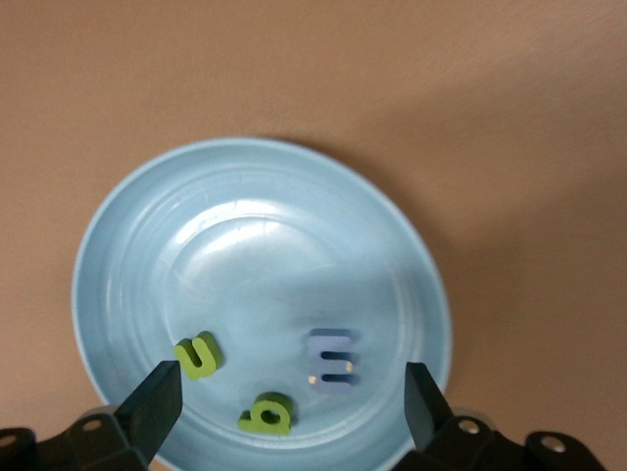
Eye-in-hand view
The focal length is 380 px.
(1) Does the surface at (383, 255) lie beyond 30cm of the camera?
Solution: No
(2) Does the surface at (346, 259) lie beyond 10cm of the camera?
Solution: Yes
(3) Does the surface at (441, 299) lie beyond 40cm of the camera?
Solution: No
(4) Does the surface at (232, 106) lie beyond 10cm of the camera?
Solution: Yes
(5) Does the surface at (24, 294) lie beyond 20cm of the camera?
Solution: Yes
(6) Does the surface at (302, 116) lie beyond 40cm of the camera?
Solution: No
